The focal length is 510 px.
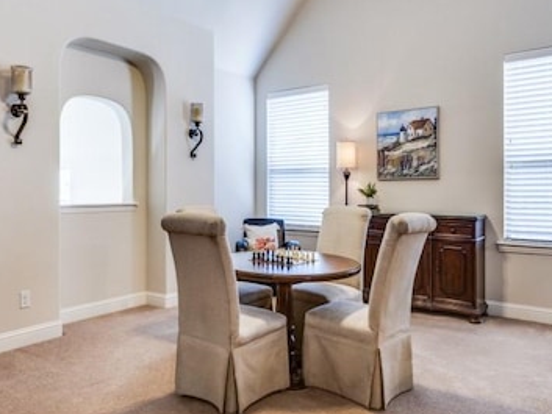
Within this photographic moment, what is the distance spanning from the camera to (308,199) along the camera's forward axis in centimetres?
624

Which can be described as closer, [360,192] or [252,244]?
[252,244]

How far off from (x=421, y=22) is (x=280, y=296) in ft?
11.6

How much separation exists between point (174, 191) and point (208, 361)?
2.58 metres

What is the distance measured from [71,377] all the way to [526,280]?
396cm

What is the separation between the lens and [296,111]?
6272 millimetres

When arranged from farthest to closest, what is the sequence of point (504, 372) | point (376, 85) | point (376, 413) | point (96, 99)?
point (376, 85), point (96, 99), point (504, 372), point (376, 413)

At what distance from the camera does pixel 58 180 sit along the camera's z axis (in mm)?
4009

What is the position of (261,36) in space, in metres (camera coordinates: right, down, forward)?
(-0.18, -2.04, 6.03)

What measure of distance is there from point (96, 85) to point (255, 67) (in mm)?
2340

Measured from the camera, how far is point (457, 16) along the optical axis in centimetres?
514

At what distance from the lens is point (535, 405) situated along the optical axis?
3037 millimetres

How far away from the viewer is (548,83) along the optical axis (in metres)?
4.72

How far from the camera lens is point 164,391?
306 cm

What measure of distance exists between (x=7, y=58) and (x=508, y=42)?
172 inches

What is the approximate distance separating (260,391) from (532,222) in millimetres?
3225

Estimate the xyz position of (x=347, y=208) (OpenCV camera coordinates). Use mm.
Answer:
(554, 7, 4085)

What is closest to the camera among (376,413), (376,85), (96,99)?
(376,413)

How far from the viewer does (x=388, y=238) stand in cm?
277

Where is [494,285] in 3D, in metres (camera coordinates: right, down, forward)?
(2.04, 0.73, 5.02)

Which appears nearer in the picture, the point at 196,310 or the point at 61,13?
the point at 196,310

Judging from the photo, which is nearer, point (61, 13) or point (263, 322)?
point (263, 322)

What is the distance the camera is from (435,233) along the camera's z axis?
4.93 m
